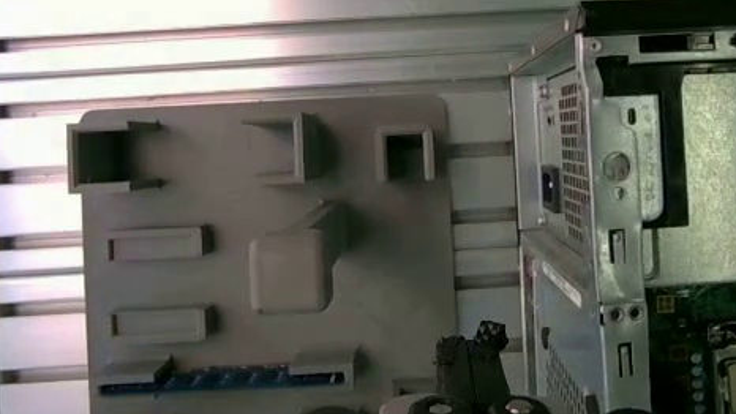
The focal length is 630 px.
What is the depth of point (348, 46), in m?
0.382
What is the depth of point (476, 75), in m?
0.383
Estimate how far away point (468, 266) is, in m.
0.379
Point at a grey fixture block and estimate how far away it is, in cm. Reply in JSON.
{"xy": [291, 263], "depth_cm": 23.3}
